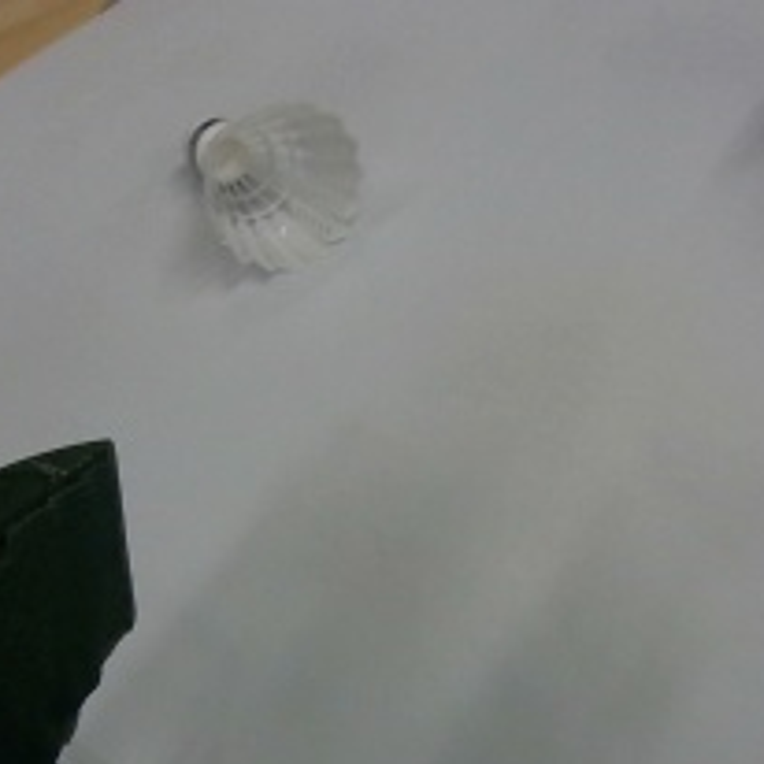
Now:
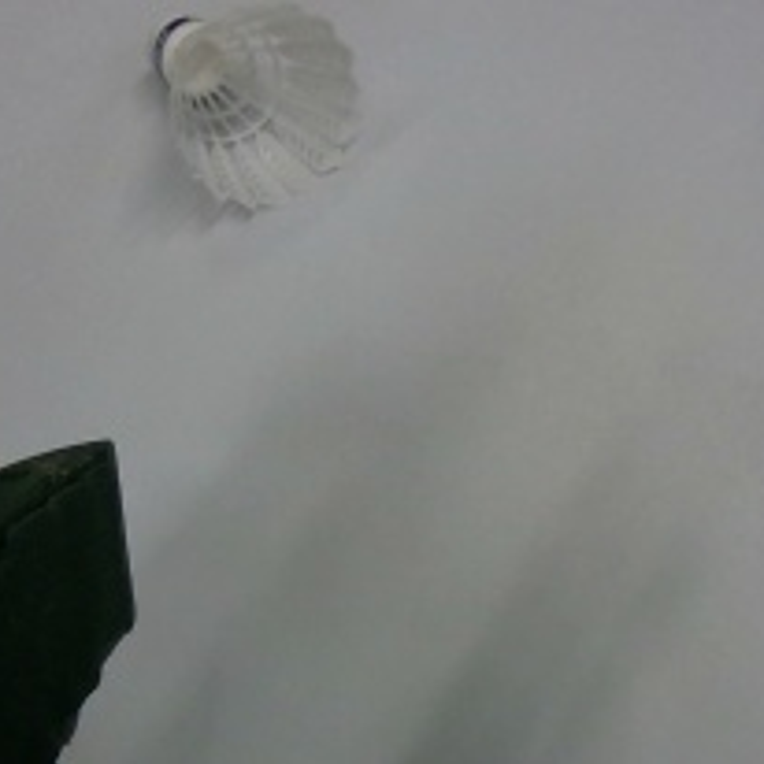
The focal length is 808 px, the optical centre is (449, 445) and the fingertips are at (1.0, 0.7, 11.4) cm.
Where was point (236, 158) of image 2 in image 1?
[256, 232]
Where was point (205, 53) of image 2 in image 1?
[232, 148]
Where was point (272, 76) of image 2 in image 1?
[288, 165]
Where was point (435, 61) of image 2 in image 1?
[428, 152]
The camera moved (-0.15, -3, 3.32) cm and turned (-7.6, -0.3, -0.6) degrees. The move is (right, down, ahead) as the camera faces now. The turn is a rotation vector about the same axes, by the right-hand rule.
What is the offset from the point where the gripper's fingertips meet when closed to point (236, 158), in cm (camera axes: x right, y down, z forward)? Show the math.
Same point in image 1: (256, 232)
Lens distortion: small
With the camera's turn undone = (256, 232) rotated by (7.6, 0.3, 0.6) degrees = (255, 111)
Shift in y = 111 − 158 = -47 px
Pixels from centre = 111 − 445 = -334 px
Depth = (focal length × move down − pixels from centre × move ahead) / shift = (808 × (-3) − (-334) × 3.32) / (-47) = (-2424 − (-1108.88)) / (-47) = -1315.12 / (-47) = 28.0 cm
Right of the camera = (x − centre x) × depth / focal length = (236 − 449) × 28.0 / 808 = -7.4 cm
Down from the camera = (y − centre y) × depth / focal length = (158 − 445) × 28.0 / 808 = -9.9 cm
From the fingertips = (right, down, depth) − fingertips = (-7.4, -9.9, 28.0) − (1.0, 0.7, 11.4) = (-8.4, -10.6, 16.6) cm
Between the fingers? no
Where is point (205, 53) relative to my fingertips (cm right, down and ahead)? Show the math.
Same point in image 1: (232, 148)
Lens distortion: small
With the camera's turn undone = (232, 148) rotated by (7.6, 0.3, 0.6) degrees = (227, 17)
Shift in y = 17 − 53 = -36 px
Pixels from centre = 17 − 445 = -428 px
Depth = (focal length × move down − pixels from centre × move ahead) / shift = (808 × (-3) − (-428) × 3.32) / (-36) = (-2424 − (-1420.96)) / (-36) = -1003.04 / (-36) = 27.9 cm
Right of the camera = (x − centre x) × depth / focal length = (205 − 449) × 27.9 / 808 = -8.4 cm
Down from the camera = (y − centre y) × depth / focal length = (53 − 445) × 27.9 / 808 = -13.5 cm
From the fingertips = (right, down, depth) − fingertips = (-8.4, -13.5, 27.9) − (1.0, 0.7, 11.4) = (-9.4, -14.2, 16.5) cm
Between the fingers? no
